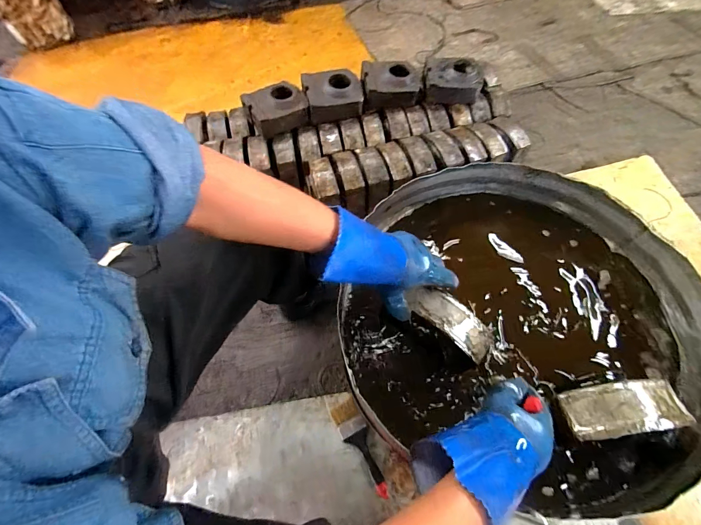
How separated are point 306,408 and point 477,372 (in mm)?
448

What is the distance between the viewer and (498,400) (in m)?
0.395

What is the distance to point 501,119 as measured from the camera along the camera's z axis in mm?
1139

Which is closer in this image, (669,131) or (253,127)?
(253,127)

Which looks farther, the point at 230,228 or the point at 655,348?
the point at 655,348

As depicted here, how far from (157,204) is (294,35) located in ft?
6.312

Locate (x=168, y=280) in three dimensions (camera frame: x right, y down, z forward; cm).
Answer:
(-23.4, 2.3, 42.2)

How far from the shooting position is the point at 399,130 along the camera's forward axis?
1.101m

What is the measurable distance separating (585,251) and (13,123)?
0.822 metres

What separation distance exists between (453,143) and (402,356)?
76.1cm

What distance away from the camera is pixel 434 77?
3.678ft

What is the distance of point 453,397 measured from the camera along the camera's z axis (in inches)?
21.41

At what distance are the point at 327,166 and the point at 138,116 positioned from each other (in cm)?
75.0

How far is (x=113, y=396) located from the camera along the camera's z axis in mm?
259

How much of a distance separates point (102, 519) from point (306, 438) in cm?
60.6

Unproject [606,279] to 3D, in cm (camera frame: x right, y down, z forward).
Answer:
(48.9, 3.3, 62.7)

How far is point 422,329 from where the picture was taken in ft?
1.980

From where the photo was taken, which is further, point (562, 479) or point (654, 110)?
point (654, 110)

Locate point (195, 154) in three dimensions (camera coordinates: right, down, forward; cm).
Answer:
(-15.0, -10.5, 31.8)

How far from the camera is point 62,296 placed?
23.3 cm

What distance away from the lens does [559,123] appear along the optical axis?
4.546ft

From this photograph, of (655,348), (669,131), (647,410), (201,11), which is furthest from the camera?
(201,11)

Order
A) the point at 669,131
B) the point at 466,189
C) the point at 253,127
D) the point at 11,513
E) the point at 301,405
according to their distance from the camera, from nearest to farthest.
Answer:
the point at 11,513
the point at 466,189
the point at 301,405
the point at 253,127
the point at 669,131
